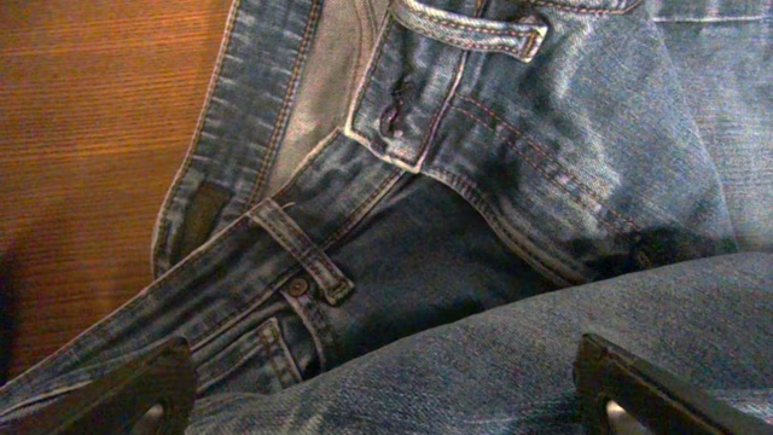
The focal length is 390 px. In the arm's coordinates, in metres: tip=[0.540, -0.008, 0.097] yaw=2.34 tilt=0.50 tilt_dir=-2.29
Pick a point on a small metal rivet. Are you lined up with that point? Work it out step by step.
Small metal rivet: pixel (298, 284)
Spot straight below the gripper: (394, 296)
Error right in the picture ≈ -0.047 m
Error up in the picture ≈ 0.006 m
Picture right, in the arm's axes = (cos(yaw), sin(yaw)) = (cos(2.34), sin(2.34)) = (-0.696, 0.718)
Picture up, in the arm's axes = (-sin(yaw), cos(yaw)) = (-0.718, -0.696)
Move = error right × picture right + error up × picture up = -0.047 × (-0.696, 0.718) + 0.006 × (-0.718, -0.696) = (0.028, -0.038) m
New position = tip + move = (0.540, -0.008) + (0.028, -0.038) = (0.568, -0.046) m
Distance to move = √(0.028² + (-0.038)²) = 0.047 m
Lined up (within 0.02 m)? 0.047 ≥ 0.02, so no
